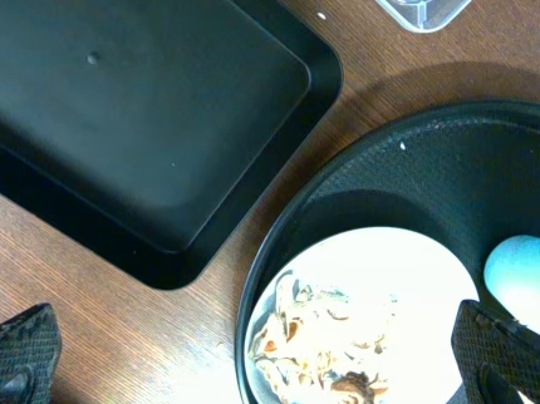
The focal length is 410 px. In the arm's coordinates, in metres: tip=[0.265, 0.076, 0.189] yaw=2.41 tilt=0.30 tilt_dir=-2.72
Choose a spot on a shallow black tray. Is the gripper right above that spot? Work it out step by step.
Shallow black tray: at (128, 85)
Where the gripper would land: (225, 176)
Gap right in the image: about -0.064 m
Gap up in the image: about 0.062 m
Image right, in the arm's axes = (cos(yaw), sin(yaw)) = (cos(2.41), sin(2.41)) = (-0.744, 0.668)
Image up, in the arm's axes = (-sin(yaw), cos(yaw)) = (-0.668, -0.744)
Move = gap right * image right + gap up * image up = -0.064 * (-0.744, 0.668) + 0.062 * (-0.668, -0.744) = (0.006, -0.089) m
Target = tip + move = (0.265, 0.076) + (0.006, -0.089) = (0.271, -0.013) m
Distance to move = sqrt(0.006^2 + (-0.089)^2) = 0.089 m
Lined up (within 0.02 m)? 0.089 >= 0.02, so no
